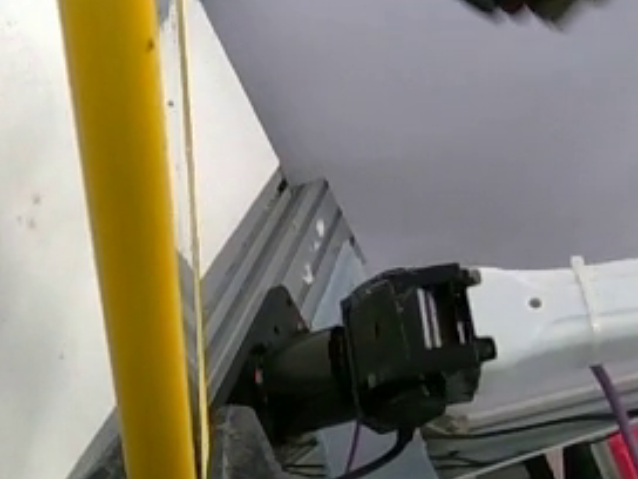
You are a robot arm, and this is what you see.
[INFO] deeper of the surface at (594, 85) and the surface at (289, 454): the surface at (594, 85)
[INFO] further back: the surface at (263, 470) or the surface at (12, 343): the surface at (12, 343)
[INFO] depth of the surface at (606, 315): 53.1cm
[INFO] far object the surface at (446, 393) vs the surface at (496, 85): the surface at (496, 85)
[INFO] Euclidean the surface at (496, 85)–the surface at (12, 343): 51.2cm
